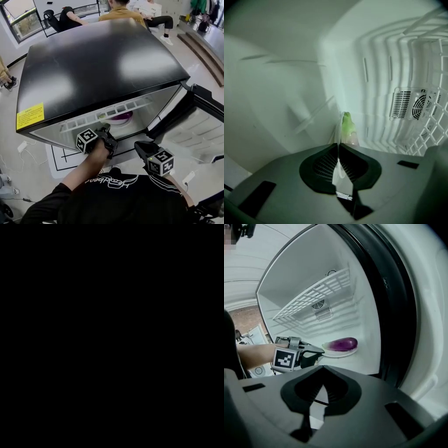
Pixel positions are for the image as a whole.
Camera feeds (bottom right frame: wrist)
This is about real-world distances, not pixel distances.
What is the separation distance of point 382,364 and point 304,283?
459 millimetres

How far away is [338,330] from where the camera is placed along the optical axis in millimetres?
364

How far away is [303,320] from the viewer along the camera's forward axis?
1.262ft

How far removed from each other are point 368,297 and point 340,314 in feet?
0.763

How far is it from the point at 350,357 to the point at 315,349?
5.32 inches

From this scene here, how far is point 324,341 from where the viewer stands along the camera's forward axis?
1.341 ft

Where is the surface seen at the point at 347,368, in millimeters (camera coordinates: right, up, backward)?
(37, -101, -200)

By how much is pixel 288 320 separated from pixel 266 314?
0.123m

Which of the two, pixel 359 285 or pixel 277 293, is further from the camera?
pixel 277 293

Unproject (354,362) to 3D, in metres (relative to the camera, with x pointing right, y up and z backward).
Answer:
(0.063, -0.087, -0.212)

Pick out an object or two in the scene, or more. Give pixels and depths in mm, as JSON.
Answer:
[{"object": "plate", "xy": [339, 352], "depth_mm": 270}]

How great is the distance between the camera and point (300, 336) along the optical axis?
0.383 metres

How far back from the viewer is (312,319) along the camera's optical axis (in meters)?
0.371

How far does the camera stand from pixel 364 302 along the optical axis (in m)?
0.138

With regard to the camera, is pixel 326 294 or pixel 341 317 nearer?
pixel 326 294

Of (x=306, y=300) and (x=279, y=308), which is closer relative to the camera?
(x=306, y=300)

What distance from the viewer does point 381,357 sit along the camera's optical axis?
0.133 m

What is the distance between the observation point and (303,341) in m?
0.404
